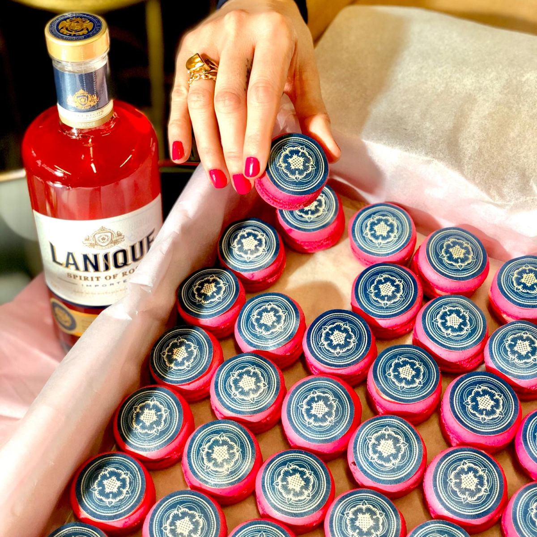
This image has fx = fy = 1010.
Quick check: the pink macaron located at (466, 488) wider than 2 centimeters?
Yes.
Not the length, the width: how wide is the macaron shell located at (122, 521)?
4.5 centimeters.
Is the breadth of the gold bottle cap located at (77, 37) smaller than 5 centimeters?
Yes.
